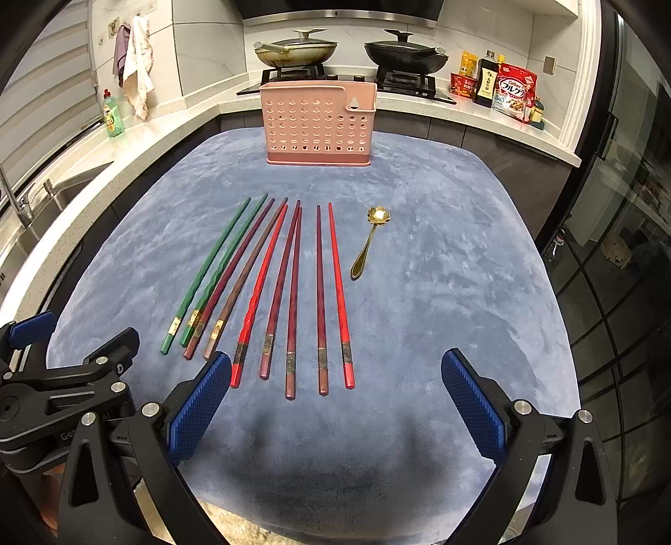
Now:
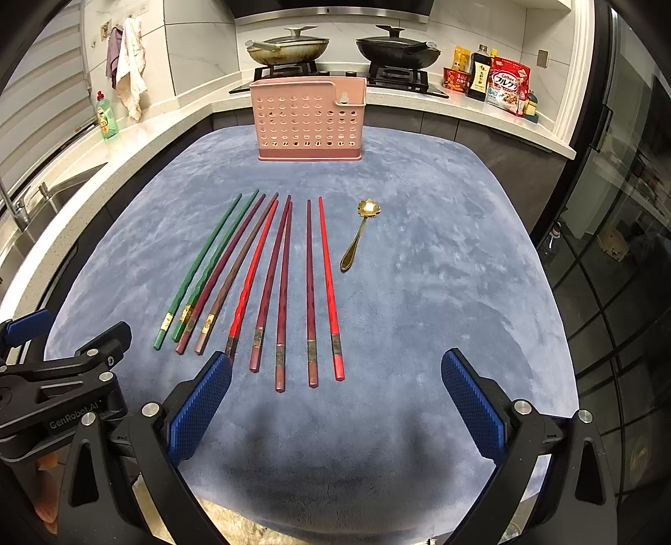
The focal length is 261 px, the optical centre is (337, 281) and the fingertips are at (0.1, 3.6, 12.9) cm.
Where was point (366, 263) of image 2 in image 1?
[376, 270]
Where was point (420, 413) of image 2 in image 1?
[428, 420]
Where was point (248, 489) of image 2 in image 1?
[256, 494]
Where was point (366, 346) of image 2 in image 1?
[377, 353]
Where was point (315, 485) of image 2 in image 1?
[324, 491]
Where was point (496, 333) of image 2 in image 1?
[503, 342]
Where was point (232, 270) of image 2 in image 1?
[242, 275]
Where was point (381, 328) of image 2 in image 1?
[392, 335]
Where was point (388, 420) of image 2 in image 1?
[398, 427]
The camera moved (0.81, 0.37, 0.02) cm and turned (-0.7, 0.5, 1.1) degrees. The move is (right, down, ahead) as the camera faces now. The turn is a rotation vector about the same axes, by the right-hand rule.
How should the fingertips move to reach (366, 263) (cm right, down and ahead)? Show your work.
In image 1: (376, 270)
Lens distortion: small
Corrected for the turn = (376, 270) rotated by (0.7, -0.5, -1.1) degrees = (373, 266)
Parallax in x = 373 - 366 = 7 px, too small to triangulate
Depth by eye: about 27.1 cm
Right of the camera = (x - centre x) * depth / focal length = (366 - 337) * 27.1 / 261 = 3.0 cm
Down from the camera = (y - centre y) * depth / focal length = (263 - 281) * 27.1 / 261 = -1.9 cm
From the fingertips = (right, down, depth) - fingertips = (3.0, -1.9, 27.1) - (0.1, 3.6, 12.9) = (2.9, -5.5, 14.2) cm
Is that point where the fingertips would close? no
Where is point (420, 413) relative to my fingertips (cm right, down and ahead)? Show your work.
In image 1: (428, 420)
Lens distortion: too large to triangulate
Depth by eye: about 17.9 cm
Right of the camera: about 6.5 cm
Down from the camera: about 10.3 cm
From the fingertips = (right, down, depth) - fingertips = (6.5, 10.3, 17.9) - (0.1, 3.6, 12.9) = (6.4, 6.7, 5.0) cm
Is that point where the fingertips would close? no
